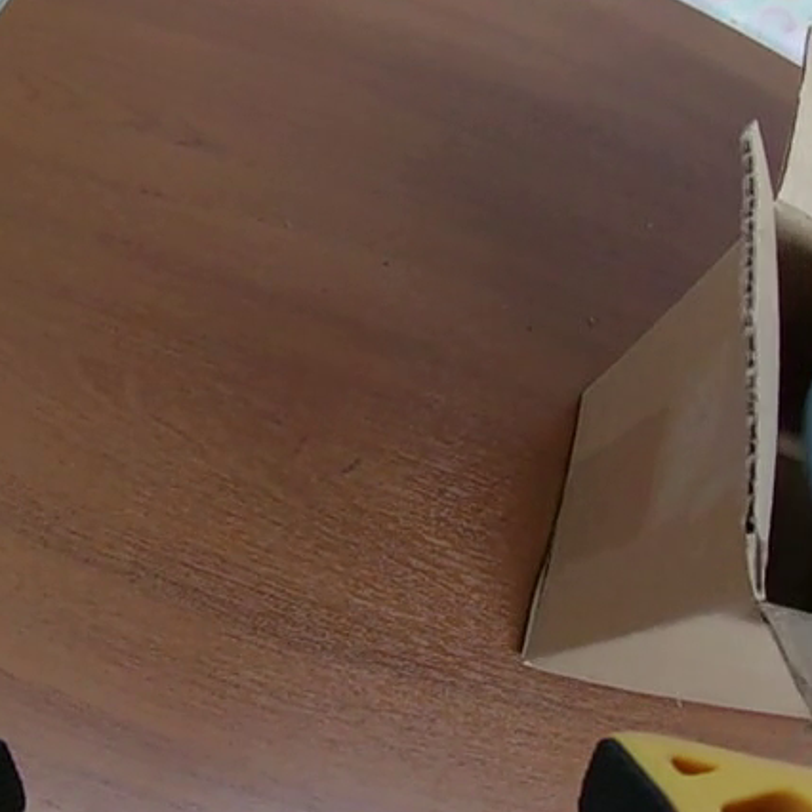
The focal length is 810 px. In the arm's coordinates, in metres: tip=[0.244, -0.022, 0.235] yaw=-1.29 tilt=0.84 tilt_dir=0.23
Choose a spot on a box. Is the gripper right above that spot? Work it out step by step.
Box: pixel (694, 580)
Where the gripper would land: (277, 700)
Offset right in the picture ≈ 0.107 m
Offset up in the picture ≈ 0.031 m
Picture right, in the arm's axes = (cos(yaw), sin(yaw)) = (cos(-1.29), sin(-1.29)) = (0.277, -0.961)
Picture up, in the arm's axes = (-sin(yaw), cos(yaw)) = (0.961, 0.277)
Move = offset right * picture right + offset up * picture up = 0.107 * (0.277, -0.961) + 0.031 * (0.961, 0.277) = (0.059, -0.094) m
New position = tip + move = (0.244, -0.022) + (0.059, -0.094) = (0.303, -0.116) m
Distance to move = sqrt(0.059^2 + (-0.094)^2) = 0.111 m
Lined up (within 0.02 m)? 0.111 >= 0.02, so no
